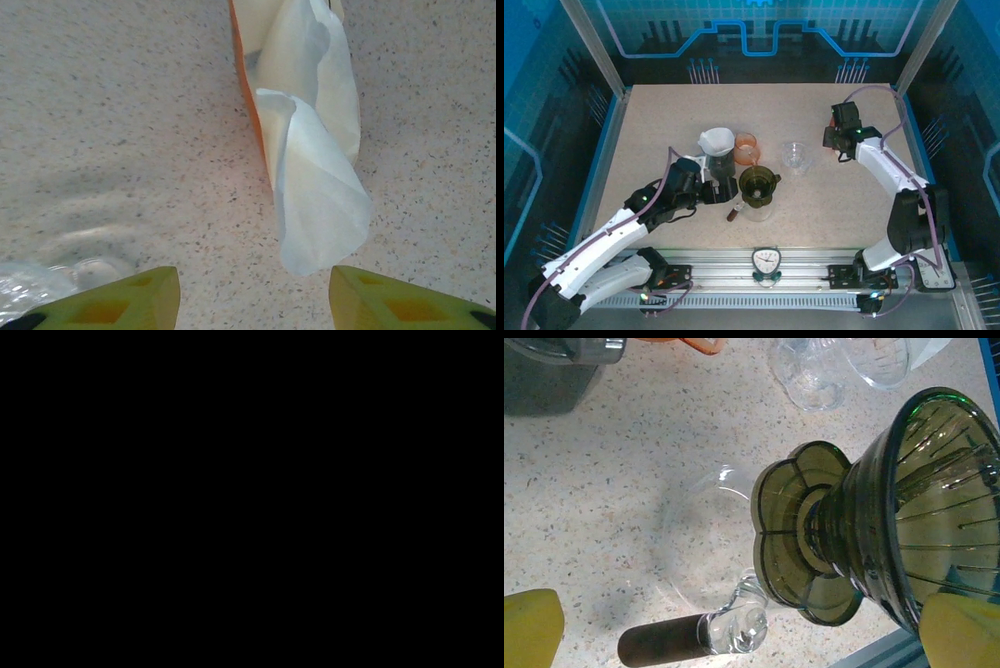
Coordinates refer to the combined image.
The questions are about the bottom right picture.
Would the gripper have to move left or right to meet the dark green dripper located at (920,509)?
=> right
